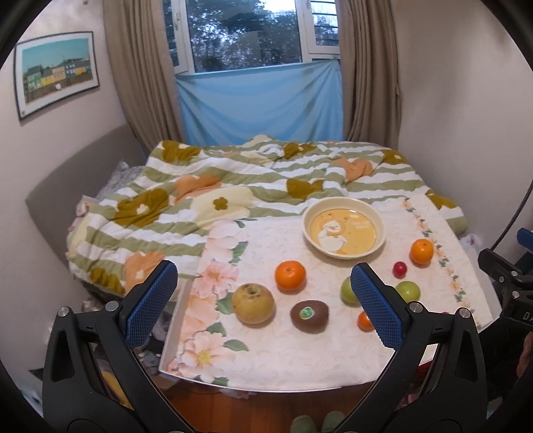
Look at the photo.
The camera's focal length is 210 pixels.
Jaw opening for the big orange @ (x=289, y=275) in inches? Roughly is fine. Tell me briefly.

Edge to edge, the big orange @ (x=289, y=275) spans 2 in.

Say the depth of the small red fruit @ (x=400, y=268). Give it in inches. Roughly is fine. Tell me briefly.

The range from the camera to the small red fruit @ (x=400, y=268) is 13 in.

